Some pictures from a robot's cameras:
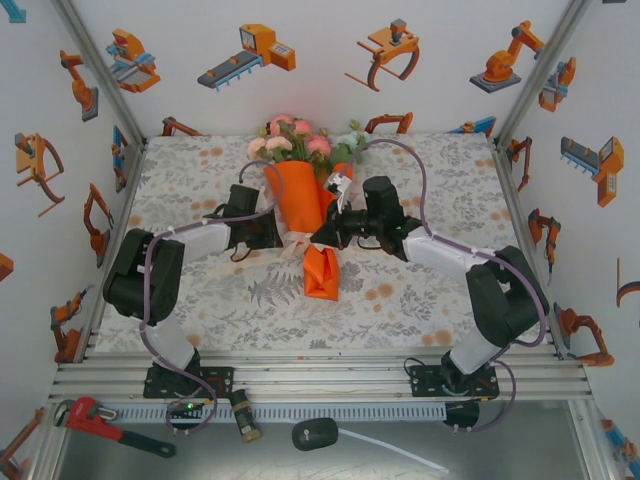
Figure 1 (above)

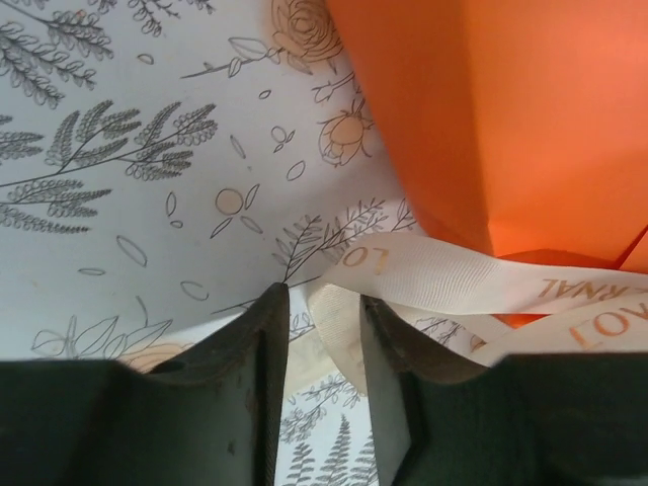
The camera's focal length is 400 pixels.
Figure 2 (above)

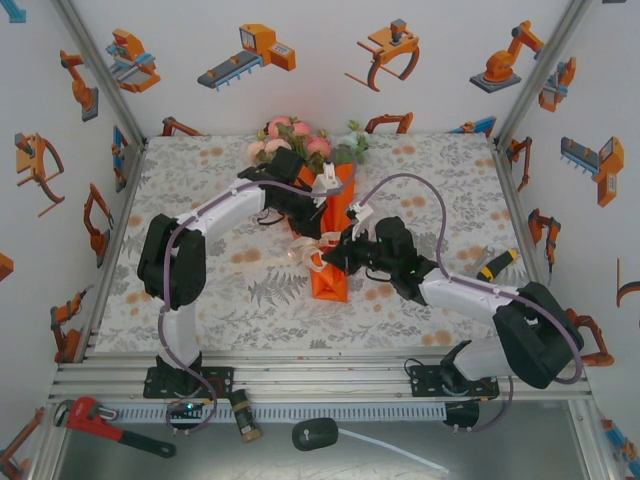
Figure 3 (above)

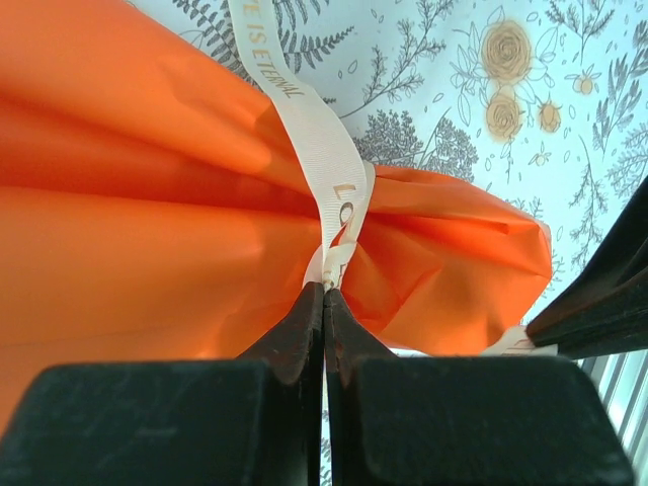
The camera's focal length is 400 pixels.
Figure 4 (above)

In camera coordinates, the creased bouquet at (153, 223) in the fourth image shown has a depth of 6.6 inches.
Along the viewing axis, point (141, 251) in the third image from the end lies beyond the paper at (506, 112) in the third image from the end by 1.7 inches.
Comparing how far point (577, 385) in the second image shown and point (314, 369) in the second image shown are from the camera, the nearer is point (577, 385) in the second image shown.
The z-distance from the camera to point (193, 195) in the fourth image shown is 7.8 inches.
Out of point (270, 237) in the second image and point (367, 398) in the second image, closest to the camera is point (367, 398) in the second image.
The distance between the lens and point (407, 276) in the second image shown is 4.9 inches.
